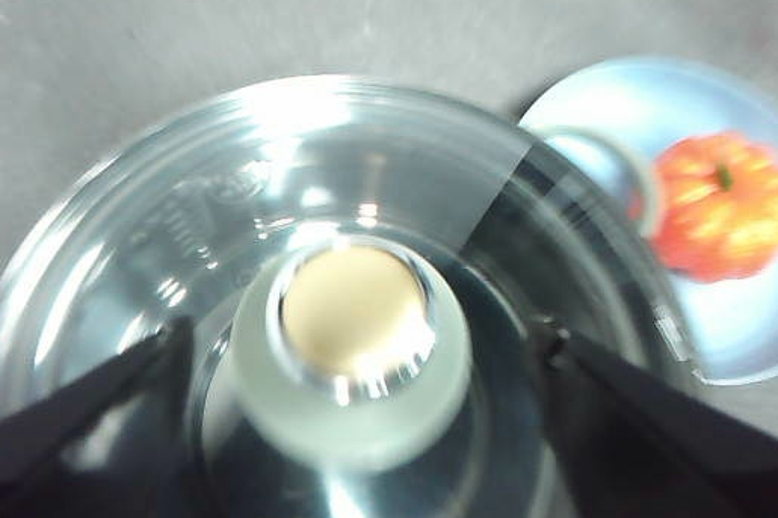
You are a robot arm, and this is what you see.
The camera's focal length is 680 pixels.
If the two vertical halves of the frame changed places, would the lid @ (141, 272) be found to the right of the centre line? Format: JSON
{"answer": "yes"}
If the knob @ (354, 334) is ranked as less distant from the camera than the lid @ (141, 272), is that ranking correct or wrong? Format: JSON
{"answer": "correct"}
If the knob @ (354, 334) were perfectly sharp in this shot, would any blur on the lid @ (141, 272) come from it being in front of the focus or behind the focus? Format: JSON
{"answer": "behind the focus"}
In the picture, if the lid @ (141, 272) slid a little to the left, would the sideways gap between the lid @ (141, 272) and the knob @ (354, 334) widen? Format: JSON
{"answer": "yes"}
